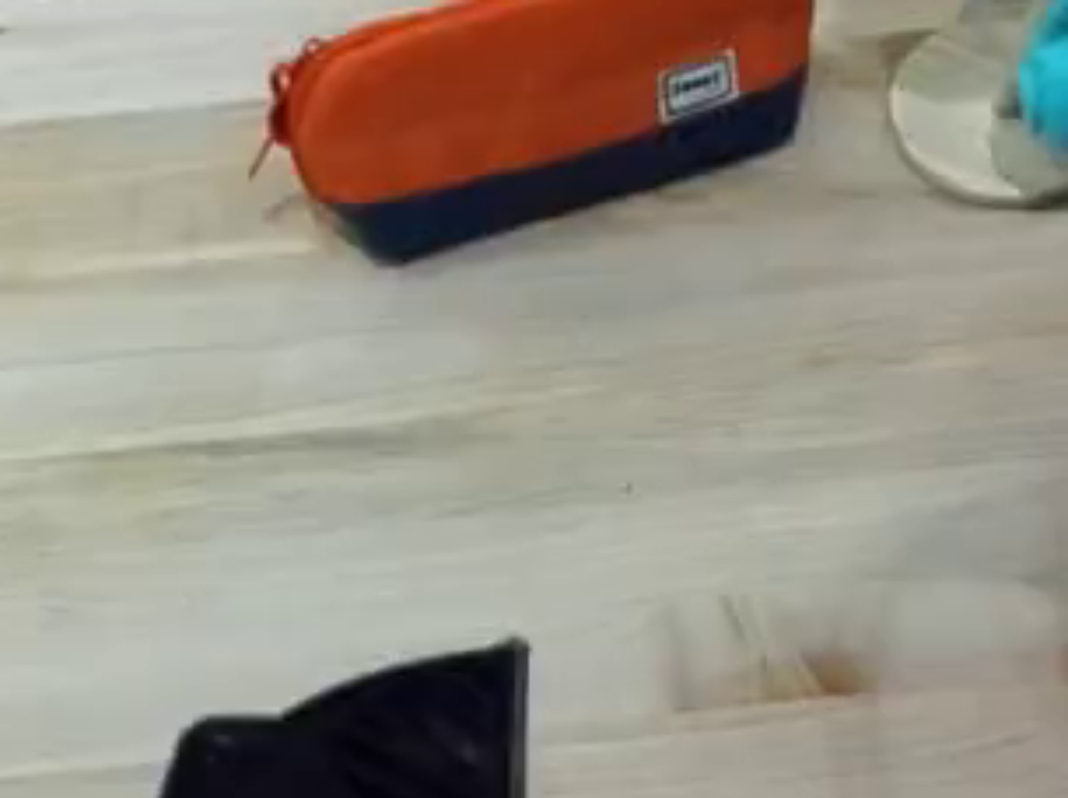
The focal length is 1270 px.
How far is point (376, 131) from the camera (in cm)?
52.5
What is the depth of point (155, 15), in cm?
64.1
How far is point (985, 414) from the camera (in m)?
0.53
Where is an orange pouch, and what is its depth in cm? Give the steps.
Pixel: (544, 82)
Edge pixels: (296, 172), (813, 9)
Size in the image = √((813 − 296)² + (172 − 9)²) = 542 px
Actual size ≈ 23.1 cm
Distance = focal length × actual size / size in the image = 1270 × 23.1 / 542 = 54.1 cm
